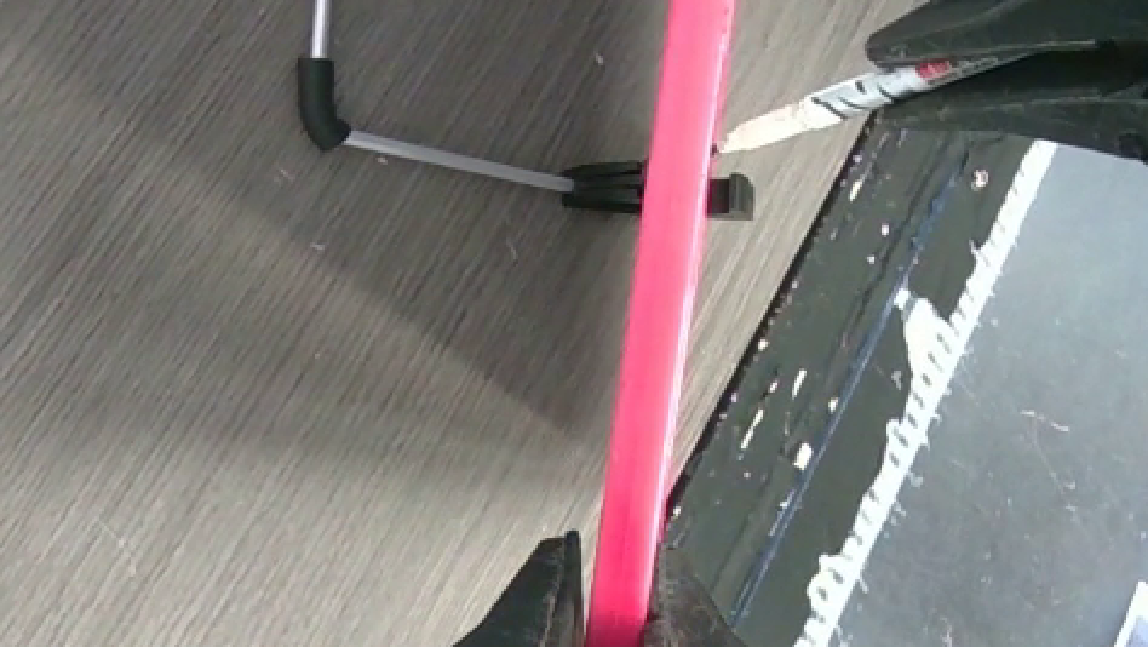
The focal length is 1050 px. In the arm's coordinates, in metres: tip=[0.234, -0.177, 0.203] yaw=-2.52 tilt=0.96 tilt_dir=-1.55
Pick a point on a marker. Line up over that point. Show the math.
Marker: at (887, 86)
Spot straight below the gripper: (190, 434)
Gap right in the image ≈ 0.153 m
Gap up in the image ≈ 0.096 m
Image right, in the arm's axes = (cos(yaw), sin(yaw)) = (cos(-2.52), sin(-2.52)) = (-0.813, -0.582)
Image up, in the arm's axes = (-sin(yaw), cos(yaw)) = (0.582, -0.813)
Move = gap right * image right + gap up * image up = 0.153 * (-0.813, -0.582) + 0.096 * (0.582, -0.813) = (-0.069, -0.167) m
Goal = tip + move = (0.234, -0.177) + (-0.069, -0.167) = (0.165, -0.344) m
Length of the move = sqrt((-0.069)^2 + (-0.167)^2) = 0.181 m
Lined up before moving (within 0.02 m)? 0.181 >= 0.02, so no
